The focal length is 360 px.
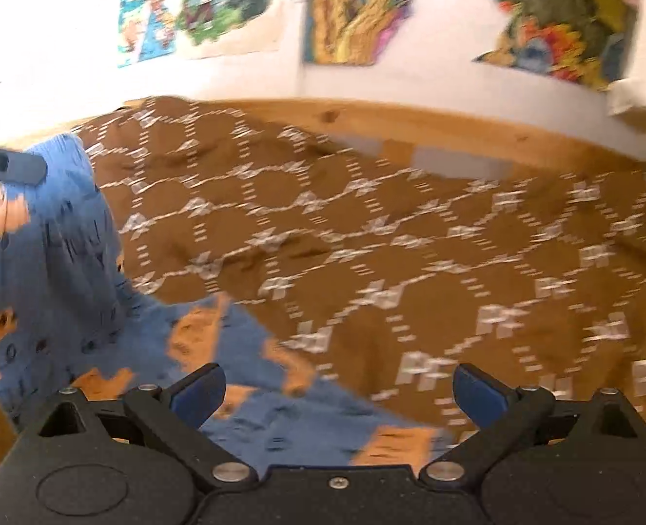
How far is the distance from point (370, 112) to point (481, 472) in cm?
53.1

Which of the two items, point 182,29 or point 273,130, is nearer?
point 273,130

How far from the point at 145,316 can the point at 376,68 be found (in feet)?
1.654

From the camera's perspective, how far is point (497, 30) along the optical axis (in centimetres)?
43.4

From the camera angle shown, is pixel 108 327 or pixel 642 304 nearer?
pixel 642 304

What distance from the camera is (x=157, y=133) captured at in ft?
1.585

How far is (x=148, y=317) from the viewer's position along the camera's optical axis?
12.09 inches

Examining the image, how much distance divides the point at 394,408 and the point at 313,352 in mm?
78

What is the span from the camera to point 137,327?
0.303 meters

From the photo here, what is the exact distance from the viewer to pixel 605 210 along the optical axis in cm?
30.8

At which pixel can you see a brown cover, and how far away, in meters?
(433, 260), 0.337 meters

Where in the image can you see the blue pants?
(67,293)

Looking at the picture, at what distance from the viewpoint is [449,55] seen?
0.483 m

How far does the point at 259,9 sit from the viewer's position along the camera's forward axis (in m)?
0.562

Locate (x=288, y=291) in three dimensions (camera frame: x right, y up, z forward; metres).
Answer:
(-0.032, -0.027, 0.339)

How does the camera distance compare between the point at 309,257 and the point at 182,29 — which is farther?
the point at 182,29

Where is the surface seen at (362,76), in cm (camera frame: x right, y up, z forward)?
(6.4, 31.3, 55.4)

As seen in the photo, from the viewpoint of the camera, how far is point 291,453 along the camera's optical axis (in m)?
0.208

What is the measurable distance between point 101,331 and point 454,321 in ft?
1.028
